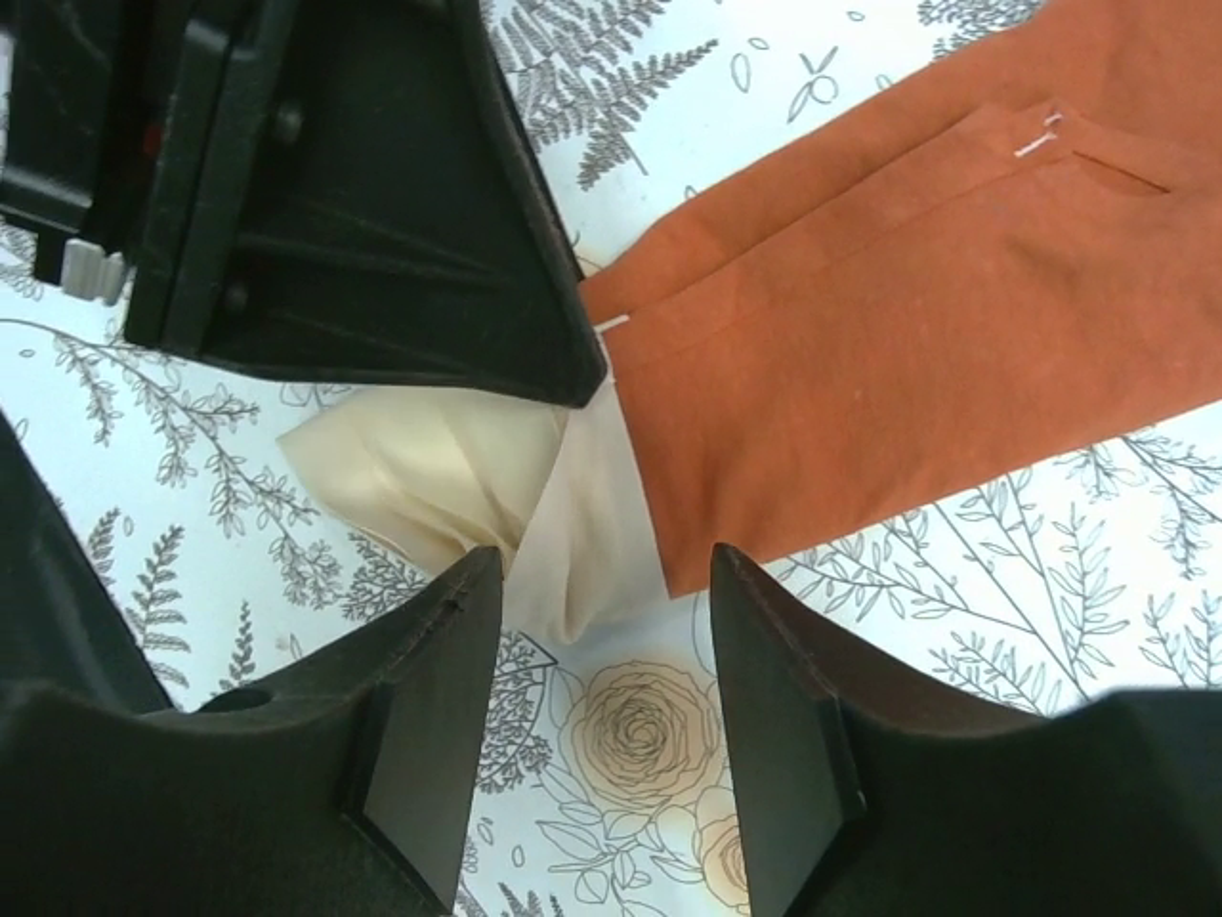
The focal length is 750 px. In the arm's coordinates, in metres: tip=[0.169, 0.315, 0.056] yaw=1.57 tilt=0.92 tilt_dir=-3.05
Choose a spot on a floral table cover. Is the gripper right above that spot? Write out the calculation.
Floral table cover: at (1058, 583)
Spot straight below the gripper: (621, 552)
Gap right in the picture ≈ 0.104 m
Gap up in the picture ≈ -0.007 m
Picture right, in the arm's axes = (cos(yaw), sin(yaw)) = (cos(1.57), sin(1.57)) = (0.001, 1.000)
Picture up, in the arm's axes = (-sin(yaw), cos(yaw)) = (-1.000, 0.001)
Move = gap right · picture right + gap up · picture up = 0.104 · (0.001, 1.000) + (-0.007) · (-1.000, 0.001) = (0.007, 0.104) m
New position = tip + move = (0.169, 0.315) + (0.007, 0.104) = (0.176, 0.419) m
Length of the move = √(0.007² + 0.104²) = 0.104 m
Lined up (within 0.02 m)? 0.104 ≥ 0.02, so no
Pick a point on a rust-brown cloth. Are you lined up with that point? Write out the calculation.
Rust-brown cloth: at (961, 287)
Spot straight below the gripper: (621, 552)
Gap right in the picture ≈ 0.078 m
Gap up in the picture ≈ 0.061 m
Picture right, in the arm's axes = (cos(yaw), sin(yaw)) = (cos(1.57), sin(1.57)) = (0.001, 1.000)
Picture up, in the arm's axes = (-sin(yaw), cos(yaw)) = (-1.000, 0.001)
Move = gap right · picture right + gap up · picture up = 0.078 · (0.001, 1.000) + 0.061 · (-1.000, 0.001) = (-0.061, 0.078) m
New position = tip + move = (0.169, 0.315) + (-0.061, 0.078) = (0.108, 0.393) m
Length of the move = √((-0.061)² + 0.078²) = 0.099 m
Lined up (within 0.02 m)? 0.099 ≥ 0.02, so no
